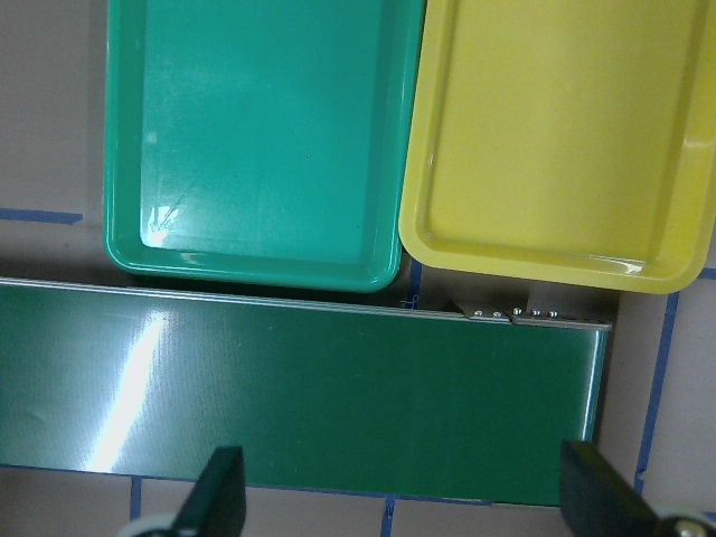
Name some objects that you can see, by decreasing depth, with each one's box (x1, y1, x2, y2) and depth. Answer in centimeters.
yellow plastic tray: [399, 0, 716, 293]; 45.2 cm
green plastic tray: [105, 0, 424, 291]; 45.2 cm

